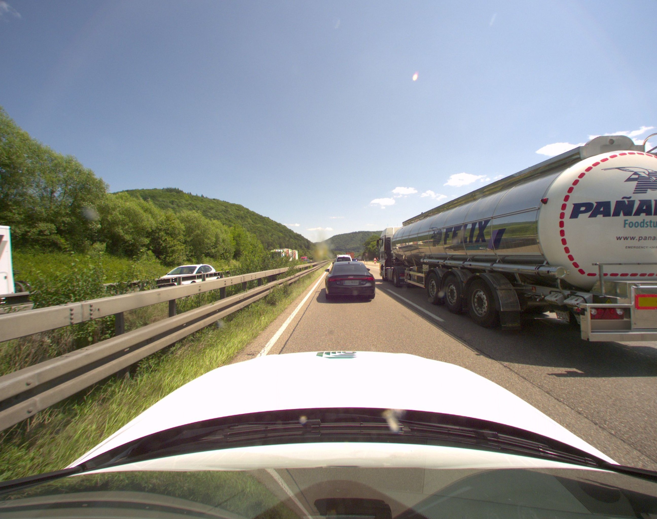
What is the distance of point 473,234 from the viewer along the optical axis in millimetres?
5854

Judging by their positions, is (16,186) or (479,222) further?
(16,186)

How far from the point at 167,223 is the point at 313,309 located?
38.6m

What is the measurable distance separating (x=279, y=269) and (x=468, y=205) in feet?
23.7

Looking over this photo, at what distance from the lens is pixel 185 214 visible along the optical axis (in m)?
42.9

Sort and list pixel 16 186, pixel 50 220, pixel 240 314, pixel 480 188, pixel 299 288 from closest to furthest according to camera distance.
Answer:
pixel 240 314 < pixel 480 188 < pixel 299 288 < pixel 16 186 < pixel 50 220

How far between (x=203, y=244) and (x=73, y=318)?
47656 mm

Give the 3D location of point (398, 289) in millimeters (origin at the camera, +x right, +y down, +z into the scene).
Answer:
(3123, 1481, 11716)

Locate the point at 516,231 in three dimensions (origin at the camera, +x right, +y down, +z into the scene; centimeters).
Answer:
(337, -49, 452)

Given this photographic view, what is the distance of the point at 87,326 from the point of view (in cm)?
304

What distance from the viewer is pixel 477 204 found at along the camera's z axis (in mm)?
6072

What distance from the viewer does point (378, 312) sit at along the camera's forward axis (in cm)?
671

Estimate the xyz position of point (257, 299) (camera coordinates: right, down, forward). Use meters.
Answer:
(-2.08, 1.14, 6.76)

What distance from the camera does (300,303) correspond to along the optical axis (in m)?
8.21

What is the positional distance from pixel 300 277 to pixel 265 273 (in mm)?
5726

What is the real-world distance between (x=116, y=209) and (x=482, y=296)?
37.1 meters

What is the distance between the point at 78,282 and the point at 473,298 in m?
7.08

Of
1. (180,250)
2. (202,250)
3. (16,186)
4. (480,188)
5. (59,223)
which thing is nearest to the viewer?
(480,188)

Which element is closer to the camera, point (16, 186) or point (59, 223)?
point (16, 186)

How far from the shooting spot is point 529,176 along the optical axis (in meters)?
4.98

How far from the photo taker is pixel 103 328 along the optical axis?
3183 millimetres

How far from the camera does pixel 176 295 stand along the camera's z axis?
3.71m
